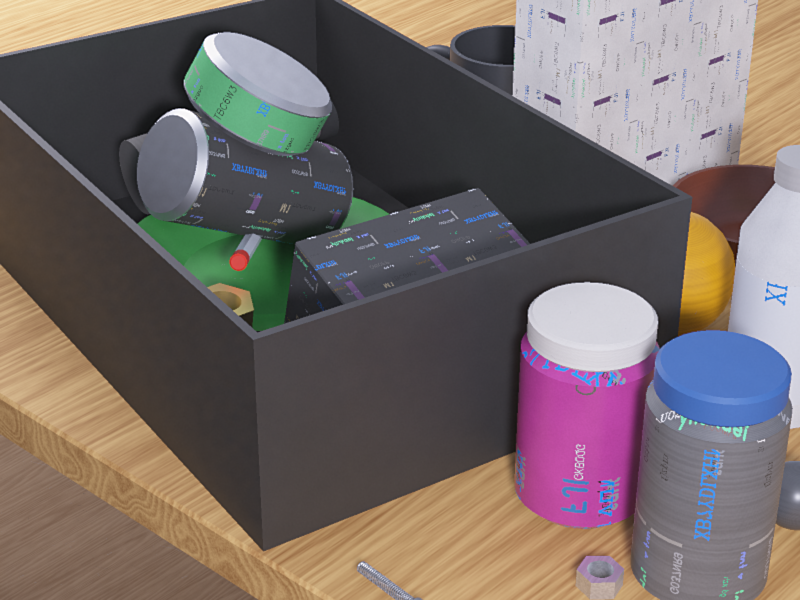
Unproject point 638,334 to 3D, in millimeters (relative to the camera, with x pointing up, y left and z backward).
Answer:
(-16, -110, -763)

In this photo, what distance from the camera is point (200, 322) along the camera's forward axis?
0.78 m

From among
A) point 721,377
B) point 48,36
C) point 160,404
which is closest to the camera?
point 721,377

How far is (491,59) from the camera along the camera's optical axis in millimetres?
1166

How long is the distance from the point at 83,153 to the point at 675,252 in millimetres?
417

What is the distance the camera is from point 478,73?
1.10 m

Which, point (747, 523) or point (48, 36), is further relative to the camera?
point (48, 36)

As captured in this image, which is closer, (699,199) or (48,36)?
(699,199)

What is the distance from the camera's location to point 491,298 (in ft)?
2.65

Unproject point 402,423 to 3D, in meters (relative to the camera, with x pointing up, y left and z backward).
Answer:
(-0.061, -0.001, -0.810)

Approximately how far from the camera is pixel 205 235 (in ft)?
3.45

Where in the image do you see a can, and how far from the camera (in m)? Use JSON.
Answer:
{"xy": [257, 94], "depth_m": 0.938}

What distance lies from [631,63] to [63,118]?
1.191ft

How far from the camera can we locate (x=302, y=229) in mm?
1006

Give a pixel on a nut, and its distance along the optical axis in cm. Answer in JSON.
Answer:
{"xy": [599, 577], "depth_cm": 77.9}

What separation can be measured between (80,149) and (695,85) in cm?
40.3

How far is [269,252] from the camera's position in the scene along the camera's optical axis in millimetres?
1038

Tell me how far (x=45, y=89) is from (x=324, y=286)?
0.29m

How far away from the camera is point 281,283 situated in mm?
1005
